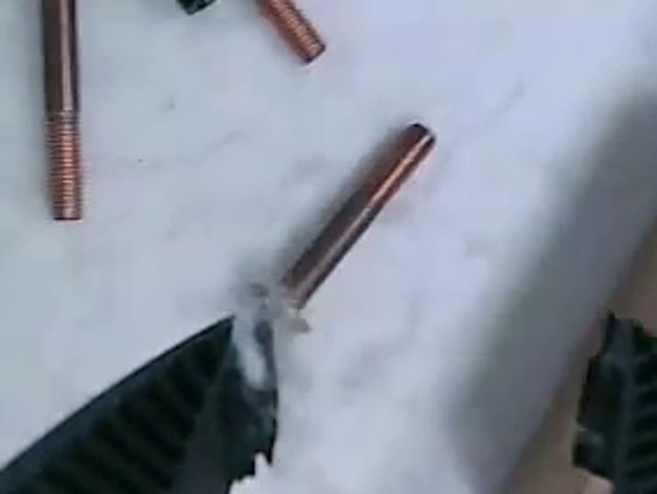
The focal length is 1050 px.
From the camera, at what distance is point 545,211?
0.305 meters

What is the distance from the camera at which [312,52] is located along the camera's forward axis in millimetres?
293

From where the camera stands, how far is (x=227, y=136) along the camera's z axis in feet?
0.976

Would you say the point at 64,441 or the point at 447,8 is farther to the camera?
the point at 447,8

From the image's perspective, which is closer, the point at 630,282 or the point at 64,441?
the point at 64,441

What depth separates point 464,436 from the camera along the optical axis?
0.986 feet

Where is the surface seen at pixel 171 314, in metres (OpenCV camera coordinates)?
(-0.043, 0.019, 0.294)

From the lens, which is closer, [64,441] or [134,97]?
[64,441]

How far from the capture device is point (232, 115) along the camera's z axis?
0.298 m

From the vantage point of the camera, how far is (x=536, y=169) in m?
0.306

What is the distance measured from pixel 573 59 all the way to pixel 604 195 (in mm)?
41

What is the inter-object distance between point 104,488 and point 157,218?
0.199 m

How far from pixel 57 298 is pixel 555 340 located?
0.140m

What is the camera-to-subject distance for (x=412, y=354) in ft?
0.984

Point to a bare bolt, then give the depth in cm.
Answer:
(354, 211), 29.0 cm

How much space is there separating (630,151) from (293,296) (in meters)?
0.109

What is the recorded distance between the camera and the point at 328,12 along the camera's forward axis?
0.989 ft

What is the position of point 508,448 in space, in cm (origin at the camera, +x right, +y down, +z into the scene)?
(5.1, 5.6, 30.2)
